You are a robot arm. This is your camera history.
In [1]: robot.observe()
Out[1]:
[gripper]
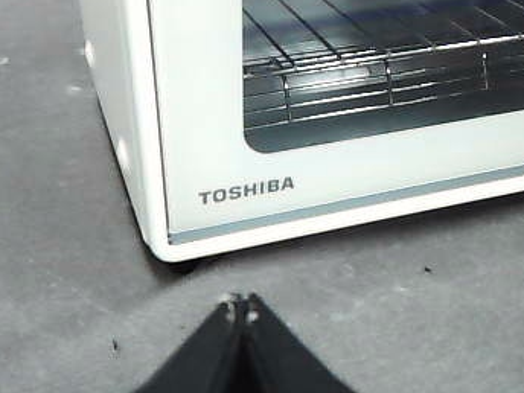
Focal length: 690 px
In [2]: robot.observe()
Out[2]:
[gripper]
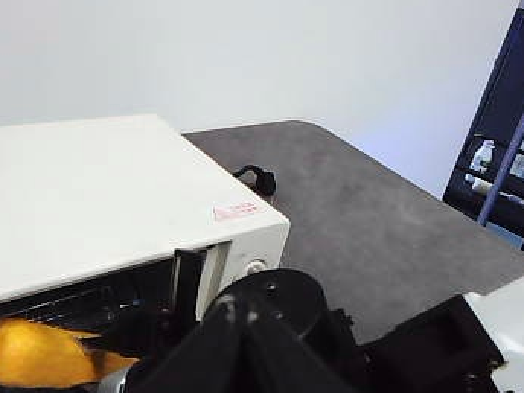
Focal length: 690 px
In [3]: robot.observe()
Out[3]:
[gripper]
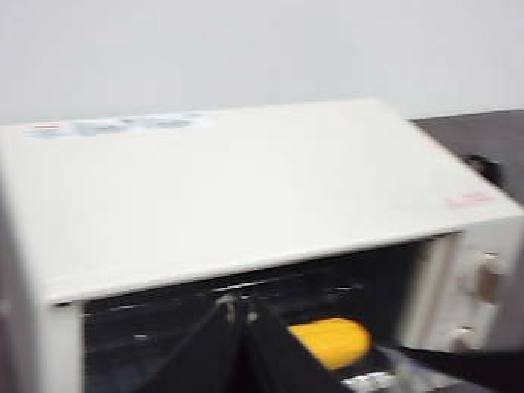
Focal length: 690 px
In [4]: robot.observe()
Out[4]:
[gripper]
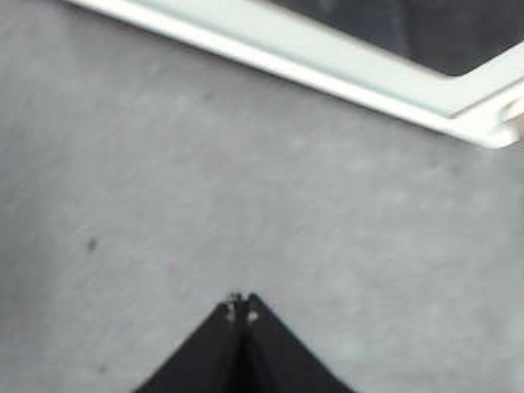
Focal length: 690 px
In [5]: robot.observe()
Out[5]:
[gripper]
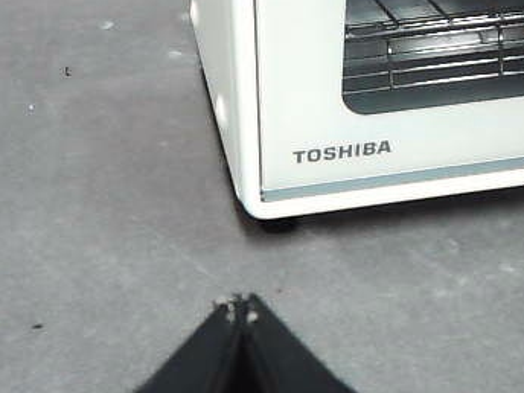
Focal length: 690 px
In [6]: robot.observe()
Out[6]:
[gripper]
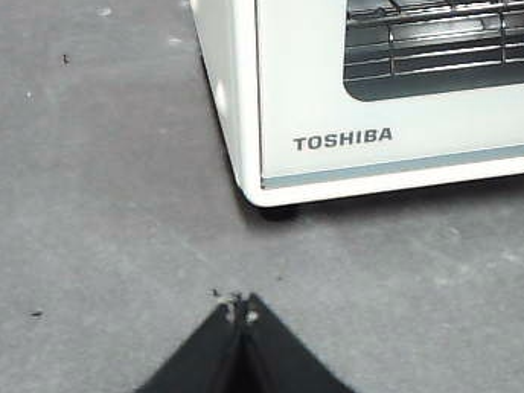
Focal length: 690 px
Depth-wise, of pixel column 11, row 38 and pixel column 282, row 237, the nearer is pixel column 282, row 237.
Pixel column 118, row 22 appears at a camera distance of 51.7 cm.
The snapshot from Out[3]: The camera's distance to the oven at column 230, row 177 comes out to 50.6 cm.
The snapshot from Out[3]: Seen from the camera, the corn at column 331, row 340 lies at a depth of 52.8 cm.
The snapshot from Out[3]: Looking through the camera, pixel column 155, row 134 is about 55.0 cm away.
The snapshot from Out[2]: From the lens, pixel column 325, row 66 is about 132.0 cm away.
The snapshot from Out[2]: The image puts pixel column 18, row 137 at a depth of 56.7 cm.
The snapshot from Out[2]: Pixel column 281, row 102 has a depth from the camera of 129.6 cm.
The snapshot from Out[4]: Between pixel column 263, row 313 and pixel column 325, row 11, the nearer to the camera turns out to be pixel column 263, row 313.
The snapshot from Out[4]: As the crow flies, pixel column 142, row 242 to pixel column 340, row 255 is 13.3 cm.
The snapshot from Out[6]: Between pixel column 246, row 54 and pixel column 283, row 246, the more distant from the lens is pixel column 283, row 246.
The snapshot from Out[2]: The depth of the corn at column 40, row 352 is 41.5 cm.
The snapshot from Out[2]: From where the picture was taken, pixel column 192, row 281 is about 50.7 cm away.
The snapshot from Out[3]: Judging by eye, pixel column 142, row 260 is 41.0 cm from the camera.
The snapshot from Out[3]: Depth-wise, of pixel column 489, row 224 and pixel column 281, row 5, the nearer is pixel column 489, row 224.
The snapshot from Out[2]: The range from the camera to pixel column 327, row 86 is 135.6 cm.
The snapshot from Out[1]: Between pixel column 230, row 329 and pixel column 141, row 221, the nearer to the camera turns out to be pixel column 230, row 329.
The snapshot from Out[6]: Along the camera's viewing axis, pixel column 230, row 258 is 30.8 cm out.
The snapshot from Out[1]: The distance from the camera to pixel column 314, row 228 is 31.7 cm.
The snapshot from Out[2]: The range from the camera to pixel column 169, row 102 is 112.1 cm.
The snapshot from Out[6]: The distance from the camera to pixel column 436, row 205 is 33.3 cm.
